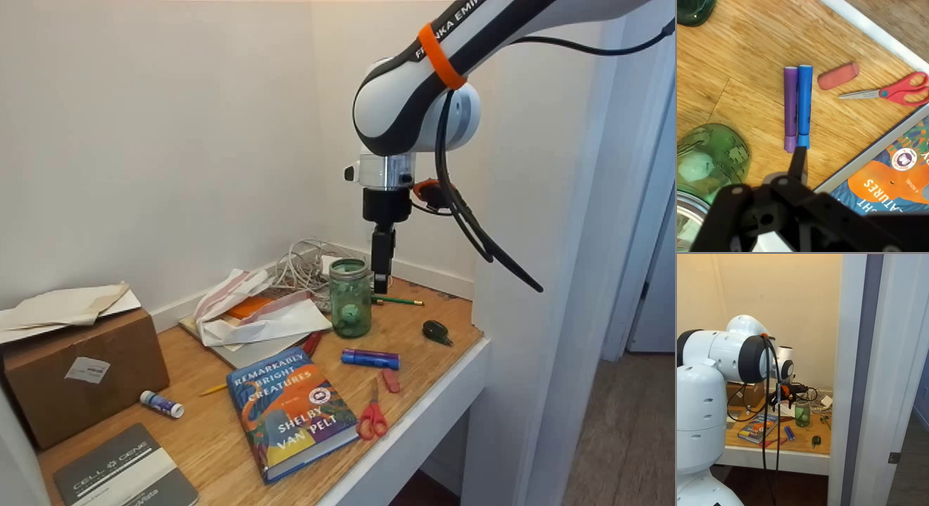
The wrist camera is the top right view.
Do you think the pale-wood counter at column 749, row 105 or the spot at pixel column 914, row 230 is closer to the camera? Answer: spot at pixel column 914, row 230
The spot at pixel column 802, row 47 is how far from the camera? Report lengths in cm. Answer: 33.0
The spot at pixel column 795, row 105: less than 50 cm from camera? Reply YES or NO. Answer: YES
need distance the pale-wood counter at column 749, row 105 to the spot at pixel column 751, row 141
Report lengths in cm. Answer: 5.4
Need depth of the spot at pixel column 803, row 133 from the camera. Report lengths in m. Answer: 0.353
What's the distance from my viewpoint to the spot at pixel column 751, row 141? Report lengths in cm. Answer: 37.5
